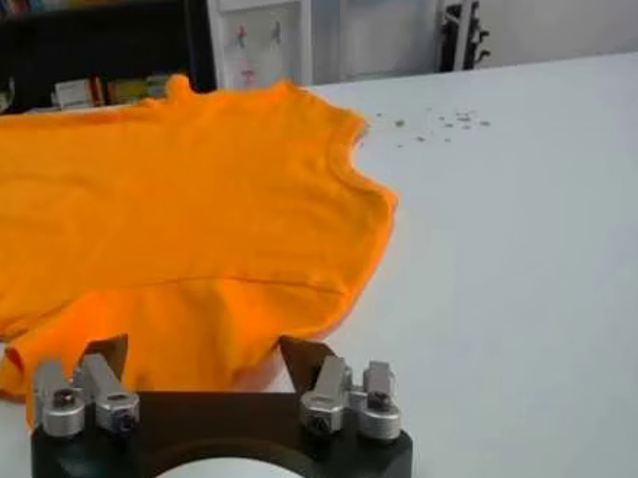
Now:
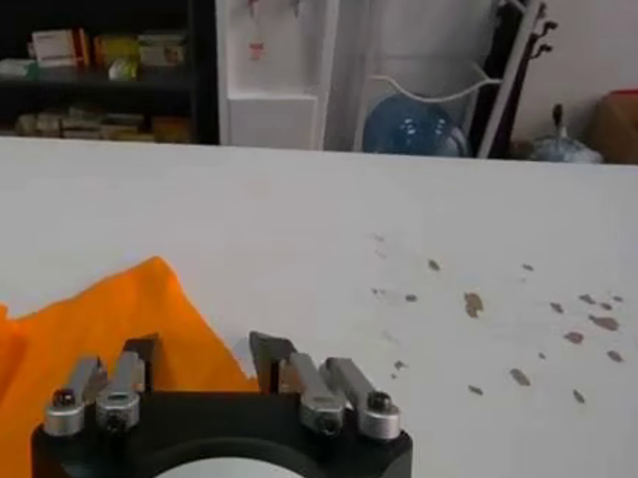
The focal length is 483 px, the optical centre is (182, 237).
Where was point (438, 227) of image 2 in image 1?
[381, 104]
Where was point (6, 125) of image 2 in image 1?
hidden
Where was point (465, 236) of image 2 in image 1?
[396, 104]
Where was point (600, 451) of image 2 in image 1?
[455, 153]
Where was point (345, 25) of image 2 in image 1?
[318, 53]
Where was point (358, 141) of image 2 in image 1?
hidden
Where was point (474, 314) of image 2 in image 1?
[400, 127]
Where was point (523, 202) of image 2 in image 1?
[430, 89]
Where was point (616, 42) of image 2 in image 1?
[542, 45]
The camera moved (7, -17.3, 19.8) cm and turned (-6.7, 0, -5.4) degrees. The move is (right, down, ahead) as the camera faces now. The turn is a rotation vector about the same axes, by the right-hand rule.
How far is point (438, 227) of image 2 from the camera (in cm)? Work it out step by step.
In image 1: (381, 104)
Lens distortion: small
Corrected for the turn = (381, 104) rotated by (6.7, 0, 5.4) degrees = (403, 61)
Shift in y = 61 − 227 = -166 px
Pixels from centre = 61 − 237 = -176 px
Depth = (focal length × move down − pixels from centre × move ahead) / shift = (483 × (-17.3) − (-176) × 19.8) / (-166) = (-8355.9 − (-3484.8)) / (-166) = -4871.1 / (-166) = 29.3 cm
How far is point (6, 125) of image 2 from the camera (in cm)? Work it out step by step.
In image 1: hidden, so can't triangulate
Depth ≈ 192.4 cm
